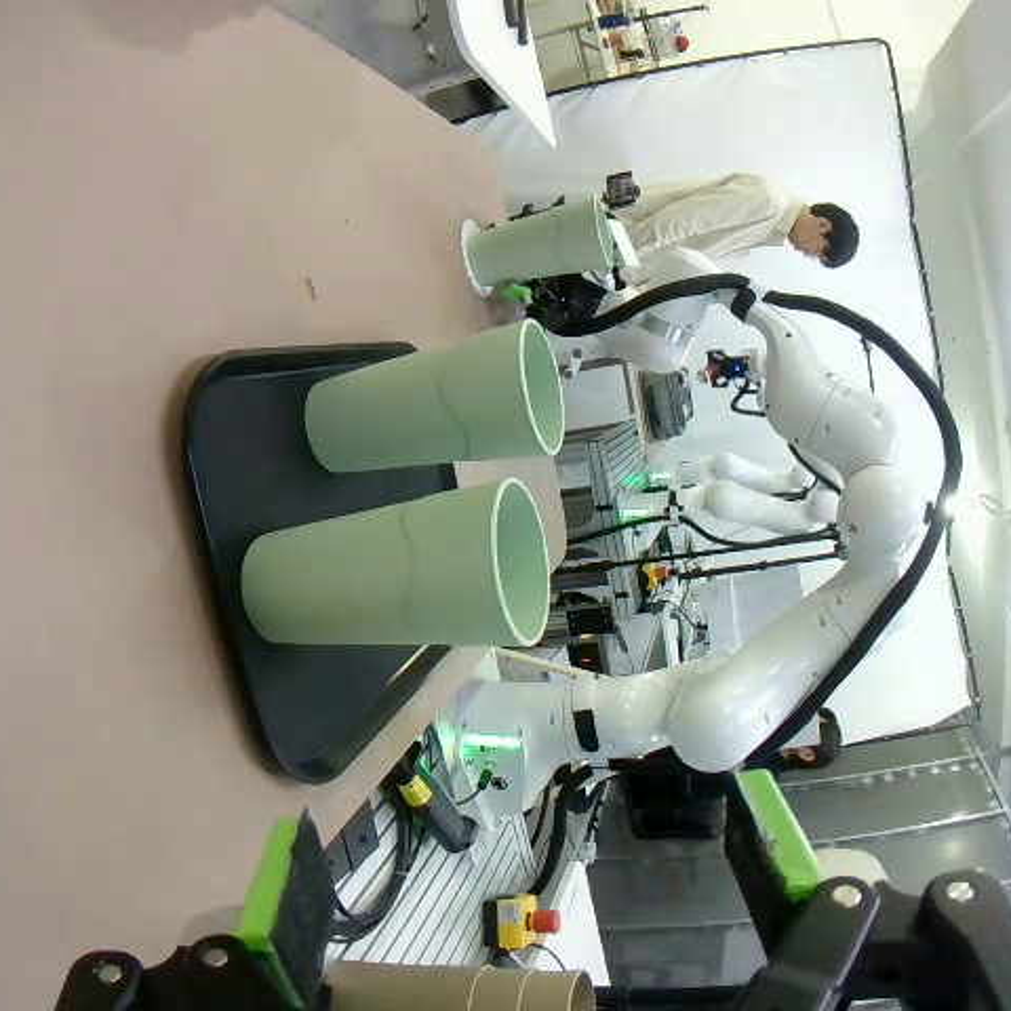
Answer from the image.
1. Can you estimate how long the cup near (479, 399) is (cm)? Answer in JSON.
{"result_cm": 16.8}
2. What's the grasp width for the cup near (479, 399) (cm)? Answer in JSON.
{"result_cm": 6.7}
